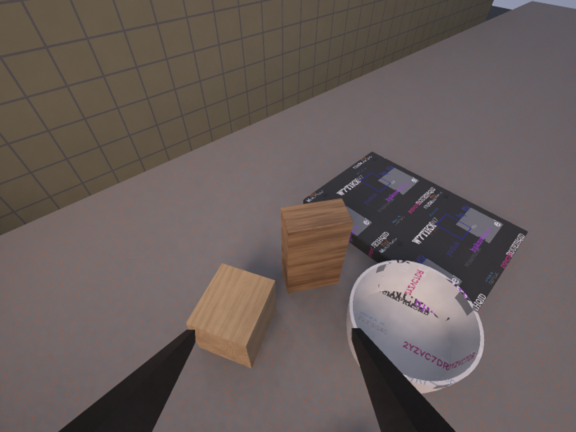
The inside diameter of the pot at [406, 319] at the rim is 10cm.
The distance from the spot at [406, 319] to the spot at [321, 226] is 13cm.
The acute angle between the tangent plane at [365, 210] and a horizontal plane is 0 deg.
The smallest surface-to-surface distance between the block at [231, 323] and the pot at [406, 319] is 6cm.
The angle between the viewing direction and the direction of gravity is 43 deg.
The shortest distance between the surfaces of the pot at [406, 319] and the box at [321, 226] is 2cm.
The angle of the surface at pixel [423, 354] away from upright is 90 deg.
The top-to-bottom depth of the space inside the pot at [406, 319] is 4cm.
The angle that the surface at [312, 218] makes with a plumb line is 90 deg.
